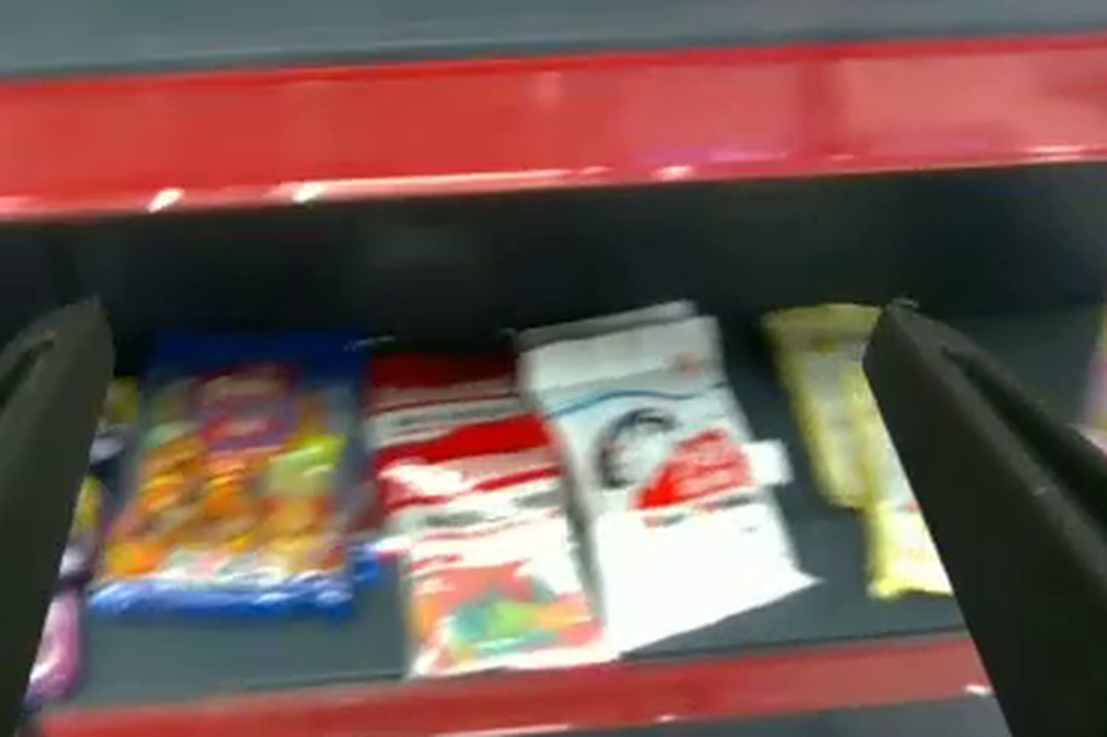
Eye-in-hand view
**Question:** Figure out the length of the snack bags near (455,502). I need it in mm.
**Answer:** 162

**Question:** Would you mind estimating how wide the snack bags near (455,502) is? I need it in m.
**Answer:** 0.109

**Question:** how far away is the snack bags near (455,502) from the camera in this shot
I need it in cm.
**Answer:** 63.7

